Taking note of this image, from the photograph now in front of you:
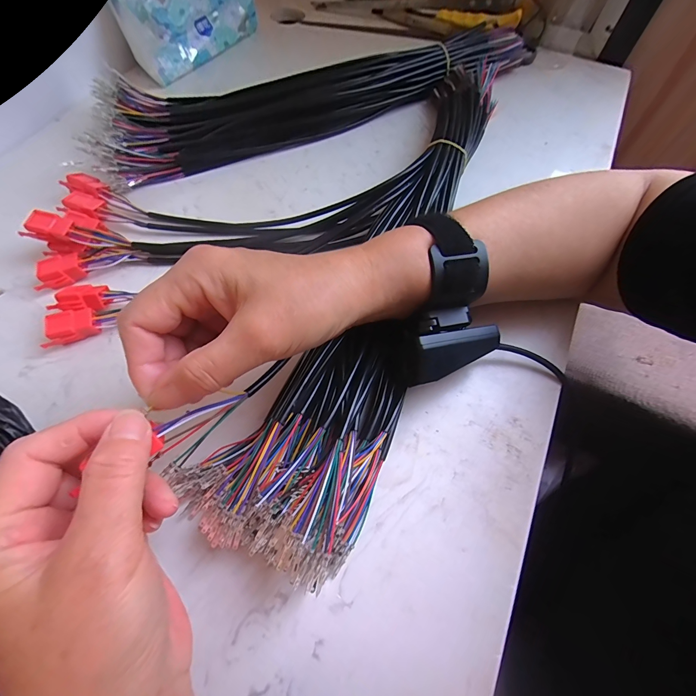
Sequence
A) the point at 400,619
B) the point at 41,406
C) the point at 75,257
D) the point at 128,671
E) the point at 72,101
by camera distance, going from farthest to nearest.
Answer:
the point at 72,101 > the point at 75,257 > the point at 41,406 > the point at 400,619 > the point at 128,671

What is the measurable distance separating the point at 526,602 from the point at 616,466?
18.2 cm

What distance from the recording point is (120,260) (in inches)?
11.21

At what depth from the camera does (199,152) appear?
332mm

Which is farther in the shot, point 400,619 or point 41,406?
point 41,406

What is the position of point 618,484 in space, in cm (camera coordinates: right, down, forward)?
(29.5, 14.9, 36.7)

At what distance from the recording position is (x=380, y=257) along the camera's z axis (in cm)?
17.7

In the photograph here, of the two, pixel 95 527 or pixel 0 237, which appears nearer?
pixel 95 527

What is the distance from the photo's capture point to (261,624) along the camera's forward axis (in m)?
0.183

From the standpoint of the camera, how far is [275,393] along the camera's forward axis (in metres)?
0.241

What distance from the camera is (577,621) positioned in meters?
0.359

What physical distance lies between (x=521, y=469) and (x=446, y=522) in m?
0.062

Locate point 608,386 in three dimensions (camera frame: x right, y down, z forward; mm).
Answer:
(246, 37, 318)

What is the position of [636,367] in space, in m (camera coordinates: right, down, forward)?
(0.277, 0.019, 0.322)

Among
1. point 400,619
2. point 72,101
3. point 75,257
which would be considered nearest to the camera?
point 400,619

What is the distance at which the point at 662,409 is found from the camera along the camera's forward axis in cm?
30.8

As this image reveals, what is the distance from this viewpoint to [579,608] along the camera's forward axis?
0.363 m

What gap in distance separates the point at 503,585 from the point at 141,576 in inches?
7.42

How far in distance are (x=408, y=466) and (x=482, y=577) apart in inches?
2.83

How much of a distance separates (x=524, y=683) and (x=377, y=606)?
30.0 cm

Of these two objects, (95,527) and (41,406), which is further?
(41,406)

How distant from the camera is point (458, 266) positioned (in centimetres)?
18.8

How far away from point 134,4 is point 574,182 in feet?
1.562
